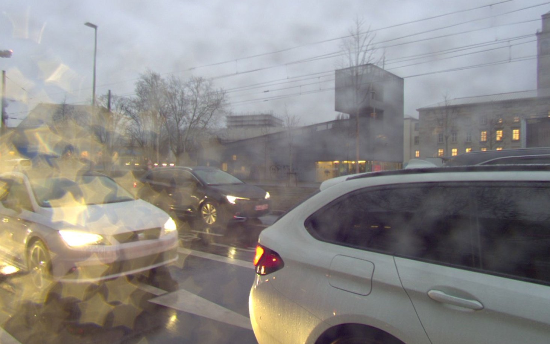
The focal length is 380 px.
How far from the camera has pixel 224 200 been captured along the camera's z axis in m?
8.91

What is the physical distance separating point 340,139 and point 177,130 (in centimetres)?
4135

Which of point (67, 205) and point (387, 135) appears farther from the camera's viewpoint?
point (387, 135)

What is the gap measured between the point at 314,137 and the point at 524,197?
4618 cm

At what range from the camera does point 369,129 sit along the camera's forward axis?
42.8m

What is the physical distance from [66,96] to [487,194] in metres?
26.7

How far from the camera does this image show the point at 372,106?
4313cm

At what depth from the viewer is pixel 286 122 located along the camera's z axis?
26.1 m

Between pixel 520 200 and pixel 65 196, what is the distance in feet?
20.9

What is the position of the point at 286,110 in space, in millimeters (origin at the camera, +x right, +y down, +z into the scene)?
(822, -4178, 26321)

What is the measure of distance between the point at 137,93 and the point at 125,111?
3.71 m

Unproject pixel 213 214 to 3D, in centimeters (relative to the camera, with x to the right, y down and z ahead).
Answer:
(-148, 98, 901)

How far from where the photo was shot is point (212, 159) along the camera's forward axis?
60.9 metres

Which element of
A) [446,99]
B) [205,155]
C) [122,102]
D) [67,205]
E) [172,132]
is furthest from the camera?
[122,102]

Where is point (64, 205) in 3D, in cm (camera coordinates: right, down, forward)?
(-343, 54, 605)

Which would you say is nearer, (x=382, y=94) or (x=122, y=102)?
(x=382, y=94)

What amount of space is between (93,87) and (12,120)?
66.9ft

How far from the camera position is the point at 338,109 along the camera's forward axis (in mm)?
45513

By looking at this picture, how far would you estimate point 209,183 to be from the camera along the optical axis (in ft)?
35.6

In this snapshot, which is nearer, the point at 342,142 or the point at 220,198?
the point at 220,198

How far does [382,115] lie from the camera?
45.5 m

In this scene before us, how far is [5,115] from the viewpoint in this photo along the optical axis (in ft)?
109

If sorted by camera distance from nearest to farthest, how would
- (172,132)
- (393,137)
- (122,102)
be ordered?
(393,137)
(172,132)
(122,102)
